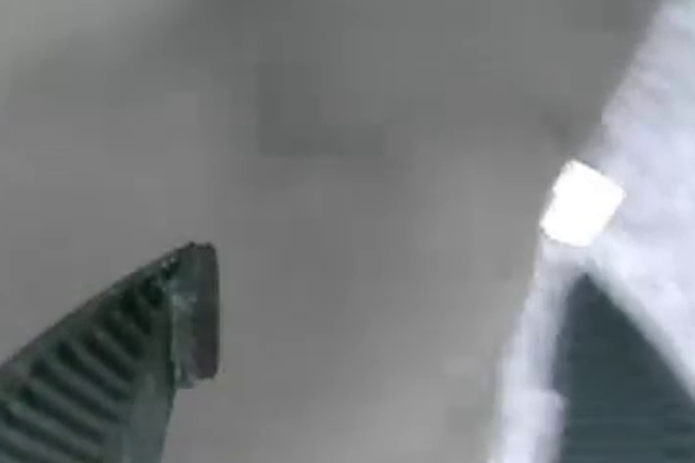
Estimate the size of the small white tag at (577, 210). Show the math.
Actual size ≈ 1.6 cm
Endpoints: (559, 243), (598, 174)
Apparent size = √((598 - 559)² + (243 - 174)²) = 79 px
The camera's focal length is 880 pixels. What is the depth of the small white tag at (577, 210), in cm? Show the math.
Distance = focal length · actual size / apparent size = 880 · 1.6 / 79 = 17.8 cm
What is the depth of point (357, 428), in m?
0.190
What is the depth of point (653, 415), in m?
0.093
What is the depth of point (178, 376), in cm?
12.1
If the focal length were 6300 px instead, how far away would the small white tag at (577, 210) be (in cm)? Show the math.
Distance = focal length · actual size / apparent size = 6300 · 1.6 / 79 = 127.6 cm
